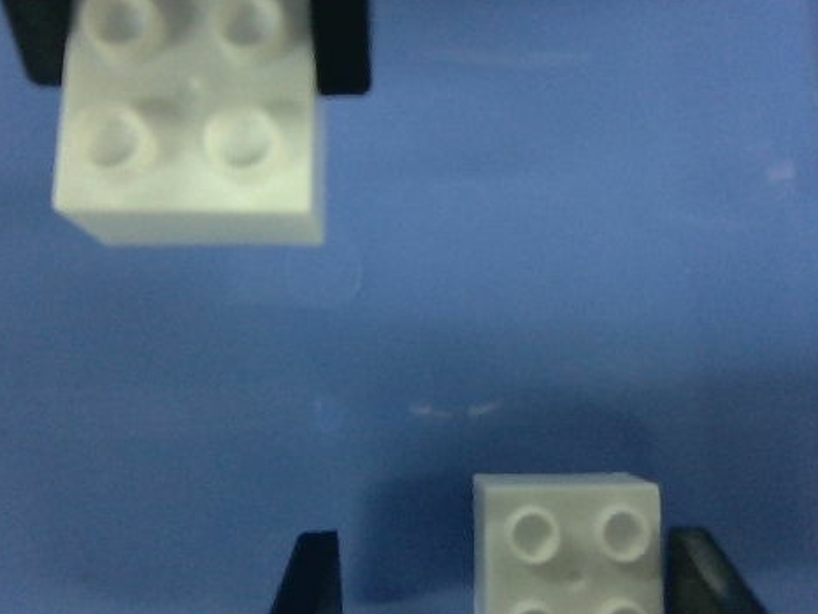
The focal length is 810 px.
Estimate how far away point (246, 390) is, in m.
0.16
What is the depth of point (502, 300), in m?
0.17
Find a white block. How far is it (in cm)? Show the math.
Location: (567, 544)
Endpoints: (477, 574), (661, 571)
Apparent size = sqrt((661 - 477)^2 + (574 - 571)^2) = 184 px
Physical size ≈ 3.2 cm
Distance from the camera = focal length * physical size / apparent size = 810 * 3.2 / 184 = 14.1 cm
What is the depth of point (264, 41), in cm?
10.2
